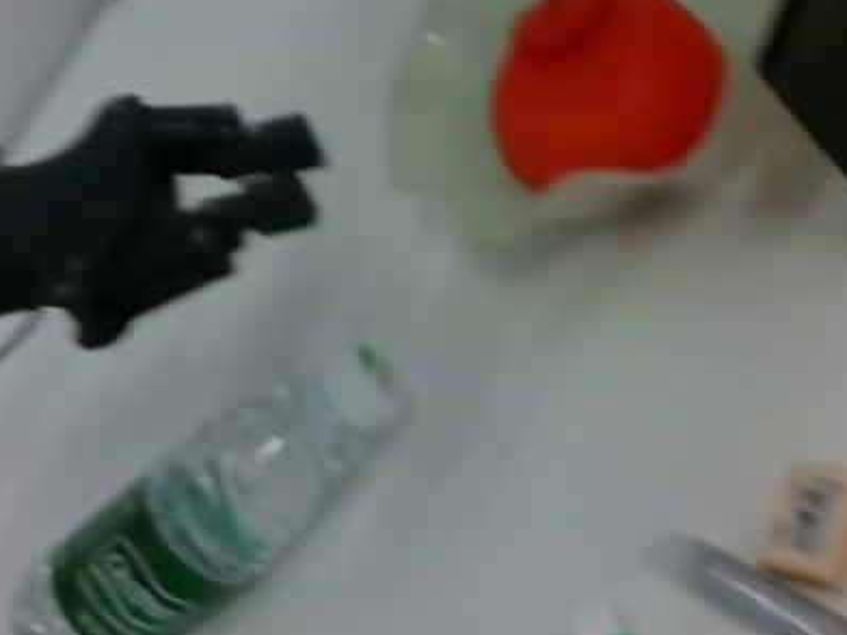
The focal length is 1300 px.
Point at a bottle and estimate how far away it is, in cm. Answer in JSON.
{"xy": [202, 528], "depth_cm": 48.4}
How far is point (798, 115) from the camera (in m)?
0.336
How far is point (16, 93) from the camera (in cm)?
100.8
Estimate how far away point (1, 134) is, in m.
0.999
